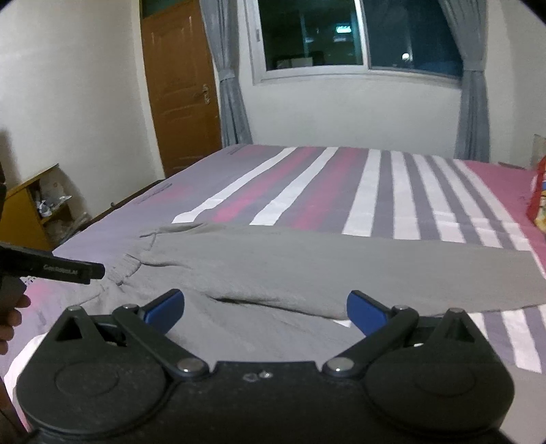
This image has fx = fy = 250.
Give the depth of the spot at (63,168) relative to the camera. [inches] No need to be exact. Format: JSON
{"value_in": 62}
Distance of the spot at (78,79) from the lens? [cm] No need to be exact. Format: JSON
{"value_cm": 145}
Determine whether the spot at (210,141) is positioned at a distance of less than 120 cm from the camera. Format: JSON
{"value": false}
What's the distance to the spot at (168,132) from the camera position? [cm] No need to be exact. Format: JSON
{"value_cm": 229}
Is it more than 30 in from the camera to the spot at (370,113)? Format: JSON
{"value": true}
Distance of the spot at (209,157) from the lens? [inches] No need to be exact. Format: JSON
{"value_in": 46}
